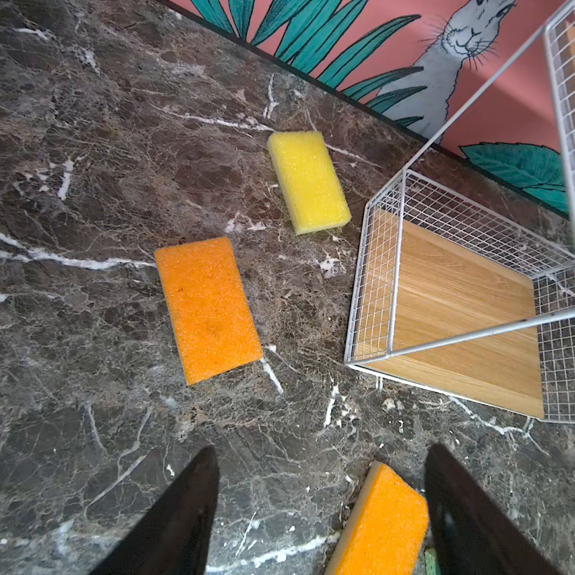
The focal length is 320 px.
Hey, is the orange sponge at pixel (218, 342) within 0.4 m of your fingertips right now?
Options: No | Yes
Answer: Yes
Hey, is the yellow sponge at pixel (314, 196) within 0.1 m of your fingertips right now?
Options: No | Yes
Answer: No
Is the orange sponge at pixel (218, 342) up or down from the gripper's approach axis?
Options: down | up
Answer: down
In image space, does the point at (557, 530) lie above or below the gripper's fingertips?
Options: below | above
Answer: below
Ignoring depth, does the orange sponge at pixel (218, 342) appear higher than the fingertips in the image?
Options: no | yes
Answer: yes
